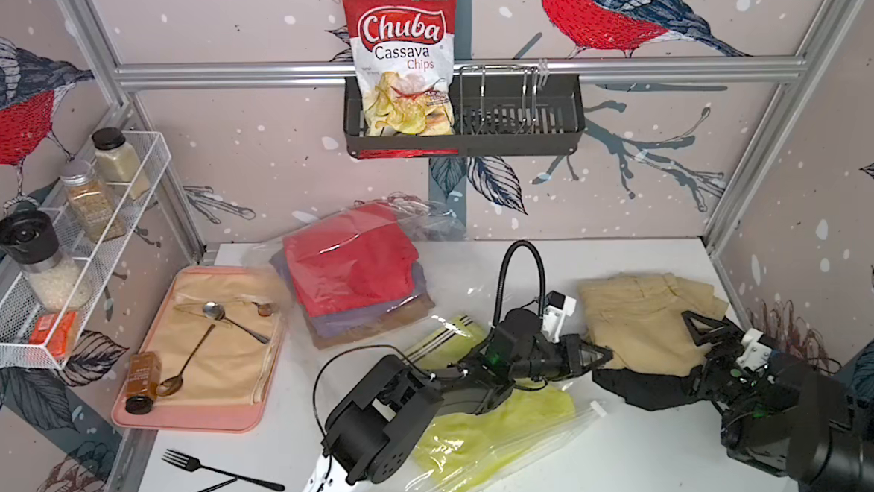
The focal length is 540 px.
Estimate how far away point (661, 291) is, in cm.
100.8
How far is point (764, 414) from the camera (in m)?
0.772
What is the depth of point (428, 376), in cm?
67.8
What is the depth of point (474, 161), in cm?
114.2
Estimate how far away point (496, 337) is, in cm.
82.0
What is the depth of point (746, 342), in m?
0.891
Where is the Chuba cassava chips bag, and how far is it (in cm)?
(404, 57), 83.8 cm
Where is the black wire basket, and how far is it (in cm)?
(501, 110), 109.4 cm
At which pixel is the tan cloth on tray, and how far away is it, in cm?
(220, 332), 107.8 cm
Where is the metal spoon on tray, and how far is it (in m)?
(218, 314), 1.096 m
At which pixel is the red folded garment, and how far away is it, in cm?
(358, 257), 107.6 cm
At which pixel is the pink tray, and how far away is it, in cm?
(209, 361), 103.2 cm
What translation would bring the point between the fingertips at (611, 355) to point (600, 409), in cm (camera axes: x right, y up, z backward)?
-2.1, -8.9, 0.9
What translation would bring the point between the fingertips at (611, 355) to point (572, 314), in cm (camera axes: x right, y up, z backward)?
-6.5, 7.0, -0.3
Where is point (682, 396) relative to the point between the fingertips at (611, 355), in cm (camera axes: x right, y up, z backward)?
12.8, -7.3, -1.5
